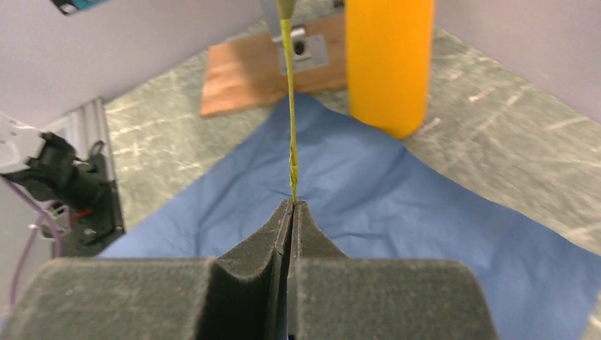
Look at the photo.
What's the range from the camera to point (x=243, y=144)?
55.7 cm
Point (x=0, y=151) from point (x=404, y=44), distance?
54.1 cm
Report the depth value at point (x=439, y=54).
57.6 cm
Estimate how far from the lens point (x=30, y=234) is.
55.7 cm
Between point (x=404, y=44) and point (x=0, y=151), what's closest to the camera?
point (x=404, y=44)
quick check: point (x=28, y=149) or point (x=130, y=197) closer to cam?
point (x=28, y=149)
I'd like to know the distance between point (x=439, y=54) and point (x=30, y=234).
82.8 cm
